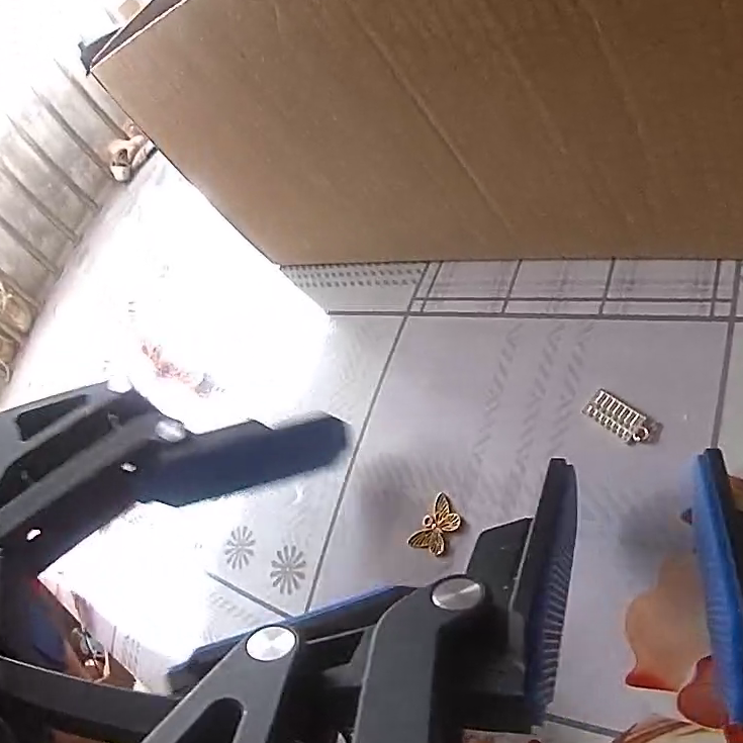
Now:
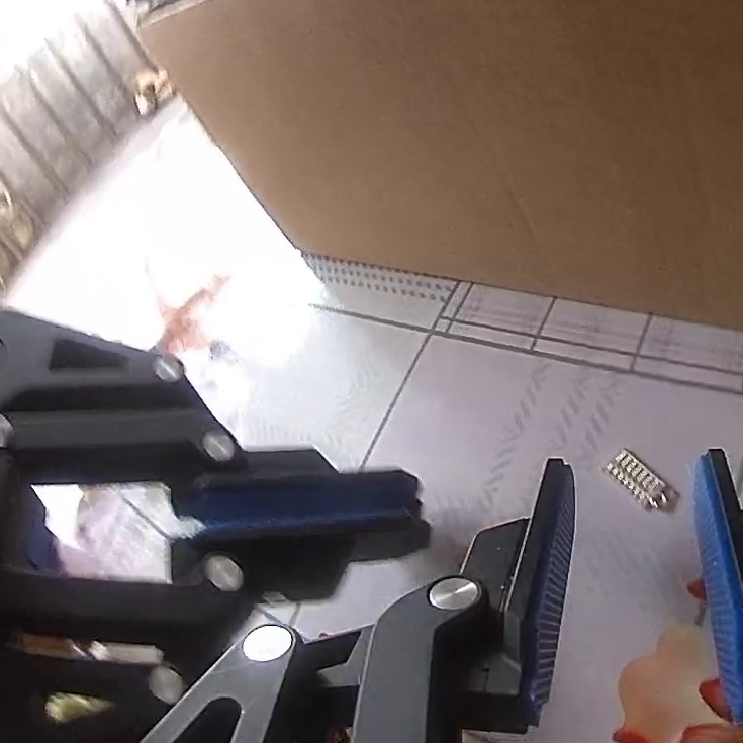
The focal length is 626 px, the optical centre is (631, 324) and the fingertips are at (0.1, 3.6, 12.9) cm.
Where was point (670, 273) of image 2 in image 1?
[621, 209]
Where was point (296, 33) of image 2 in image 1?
[234, 42]
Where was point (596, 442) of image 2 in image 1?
[574, 388]
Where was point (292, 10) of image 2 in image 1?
[226, 20]
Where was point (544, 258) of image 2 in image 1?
[501, 219]
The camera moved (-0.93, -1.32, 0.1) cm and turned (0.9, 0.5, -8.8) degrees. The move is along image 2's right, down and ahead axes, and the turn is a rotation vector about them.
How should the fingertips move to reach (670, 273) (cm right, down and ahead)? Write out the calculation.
Match in image 1: (621, 209)
Lens distortion: small
Corrected for the turn = (621, 209) rotated by (-0.9, -0.5, 8.8) degrees = (633, 218)
Parallax in y = 218 - 273 = -55 px
Pixels from centre = 218 - 324 = -106 px
Depth = (focal length * move down - pixels from centre * move ahead) / parallax = (626 * (-1.32) - (-106) * 0.1) / (-55) = (-826.32 - (-10.6)) / (-55) = -815.72 / (-55) = 14.8 cm
Right of the camera = (x - centre x) * depth / focal length = (670 - 631) * 14.8 / 626 = 0.9 cm
Down from the camera = (y - centre y) * depth / focal length = (273 - 324) * 14.8 / 626 = -1.2 cm
From the fingertips = (right, down, depth) - fingertips = (0.9, -1.2, 14.8) - (0.1, 3.6, 12.9) = (0.8, -4.8, 1.9) cm
Between the fingers? no
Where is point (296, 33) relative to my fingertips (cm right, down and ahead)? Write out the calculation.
Match in image 1: (234, 42)
Lens distortion: too large to triangulate
Depth ≈ 11.8 cm
Right of the camera ≈ -7.7 cm
Down from the camera ≈ -6.7 cm
From the fingertips = (right, down, depth) - fingertips = (-7.7, -6.7, 11.8) - (0.1, 3.6, 12.9) = (-7.8, -10.3, -1.1) cm
Between the fingers? no
